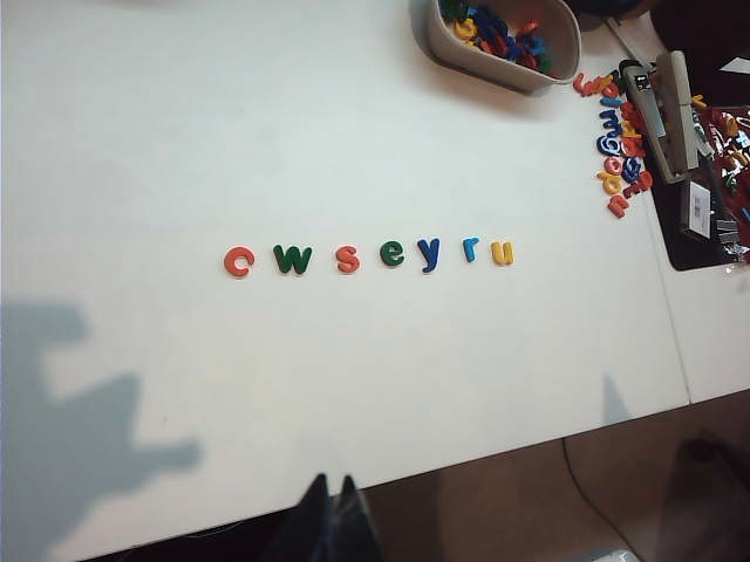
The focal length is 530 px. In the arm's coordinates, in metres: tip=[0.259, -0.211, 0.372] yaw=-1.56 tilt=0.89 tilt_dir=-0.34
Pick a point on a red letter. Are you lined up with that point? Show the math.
Red letter: pixel (238, 252)
Where the gripper would land if lowered straight down: (185, 459)
Error right in the picture: about 0.019 m
Error up in the picture: about 0.163 m
Picture right, in the arm's axes = (cos(yaw), sin(yaw)) = (cos(-1.56), sin(-1.56)) = (0.011, -1.000)
Picture up, in the arm's axes = (-sin(yaw), cos(yaw)) = (1.000, 0.011)
Move = error right * picture right + error up * picture up = 0.019 * (0.011, -1.000) + 0.163 * (1.000, 0.011) = (0.163, -0.017) m
Goal = tip + move = (0.259, -0.211) + (0.163, -0.017) = (0.422, -0.228) m
Length of the move = sqrt(0.163^2 + (-0.017)^2) = 0.164 m
Lined up (within 0.02 m)? 0.164 >= 0.02, so no
